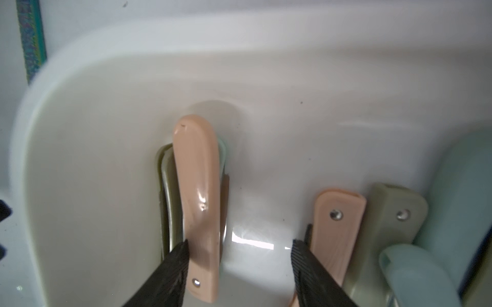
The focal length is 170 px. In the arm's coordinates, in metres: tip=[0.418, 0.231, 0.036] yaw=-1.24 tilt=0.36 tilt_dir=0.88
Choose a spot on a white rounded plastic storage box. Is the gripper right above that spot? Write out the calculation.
White rounded plastic storage box: at (337, 95)
Spot straight below the gripper: (245, 234)
Error right in the picture ~ 0.046 m
Error up in the picture ~ 0.078 m
Picture right, in the arm's axes = (cos(yaw), sin(yaw)) = (cos(-1.24), sin(-1.24)) = (0.325, -0.946)
Picture up, in the arm's axes = (-sin(yaw), cos(yaw)) = (0.946, 0.325)
Move = error right * picture right + error up * picture up = 0.046 * (0.325, -0.946) + 0.078 * (0.946, 0.325) = (0.089, -0.018) m
Target = tip + move = (0.418, 0.231) + (0.089, -0.018) = (0.507, 0.213) m
Length of the move = sqrt(0.089**2 + (-0.018)**2) = 0.091 m
Lined up (within 0.02 m)? 0.091 >= 0.02, so no
